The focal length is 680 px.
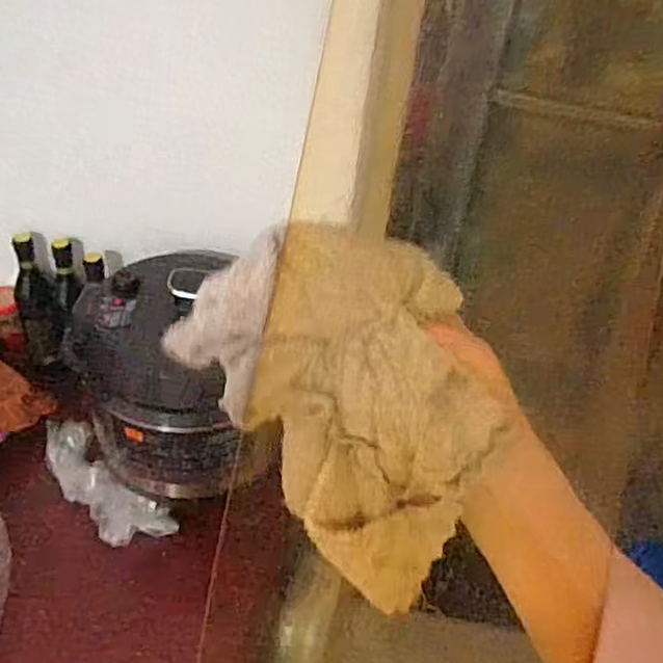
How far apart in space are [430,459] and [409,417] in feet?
0.081

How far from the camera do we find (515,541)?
14.63 inches

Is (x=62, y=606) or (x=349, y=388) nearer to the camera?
(x=349, y=388)

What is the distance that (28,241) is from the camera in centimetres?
103.0

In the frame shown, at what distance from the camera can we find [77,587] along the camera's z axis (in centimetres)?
107.5

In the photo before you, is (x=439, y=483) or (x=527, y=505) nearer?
(x=439, y=483)

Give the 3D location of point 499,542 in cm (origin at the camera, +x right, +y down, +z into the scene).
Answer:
(9.2, 11.6, 37.5)

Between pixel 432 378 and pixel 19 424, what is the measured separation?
0.856m

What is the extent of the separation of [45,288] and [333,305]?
87.2 cm

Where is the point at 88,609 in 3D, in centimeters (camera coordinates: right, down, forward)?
(-37.9, 43.4, 106.9)

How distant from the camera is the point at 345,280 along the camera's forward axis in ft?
1.013

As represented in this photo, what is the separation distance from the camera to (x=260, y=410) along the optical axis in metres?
0.311

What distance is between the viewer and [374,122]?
93.0cm

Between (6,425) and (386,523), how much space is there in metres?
0.822

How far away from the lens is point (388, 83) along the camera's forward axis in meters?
0.907

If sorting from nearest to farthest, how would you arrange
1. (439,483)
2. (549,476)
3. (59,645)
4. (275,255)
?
(275,255)
(439,483)
(549,476)
(59,645)

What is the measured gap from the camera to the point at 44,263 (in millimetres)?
1044

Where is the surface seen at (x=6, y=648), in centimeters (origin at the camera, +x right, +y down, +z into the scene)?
(-48.9, 47.8, 102.9)

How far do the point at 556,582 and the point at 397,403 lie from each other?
0.448 feet

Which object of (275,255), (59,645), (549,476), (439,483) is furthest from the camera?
(59,645)

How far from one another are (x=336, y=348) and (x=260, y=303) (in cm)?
4.5

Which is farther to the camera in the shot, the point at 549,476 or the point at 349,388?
the point at 549,476

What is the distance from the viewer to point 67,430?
1045 mm
